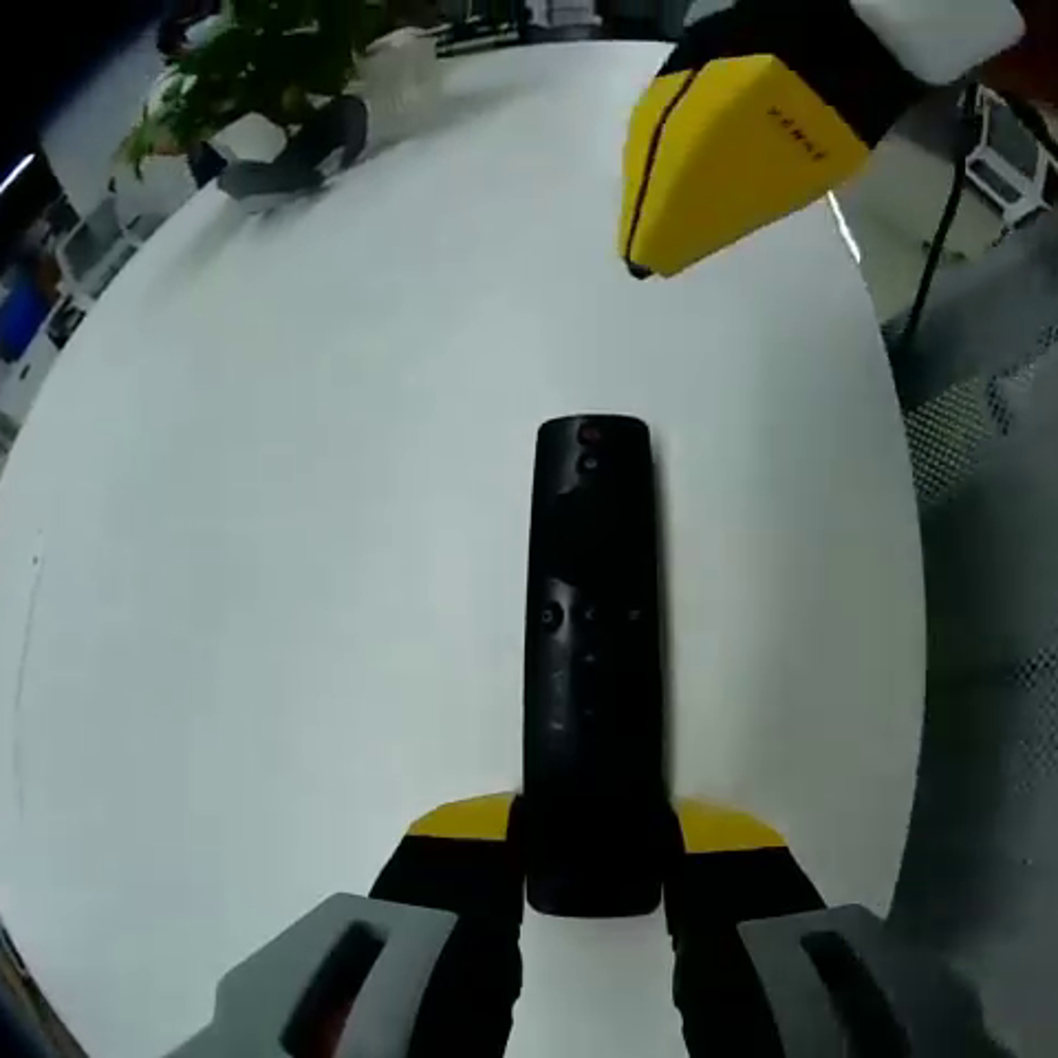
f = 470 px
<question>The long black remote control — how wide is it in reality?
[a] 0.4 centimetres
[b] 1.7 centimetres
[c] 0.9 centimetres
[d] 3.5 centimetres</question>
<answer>d</answer>
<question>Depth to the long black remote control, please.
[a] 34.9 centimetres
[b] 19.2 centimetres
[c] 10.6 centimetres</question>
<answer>c</answer>
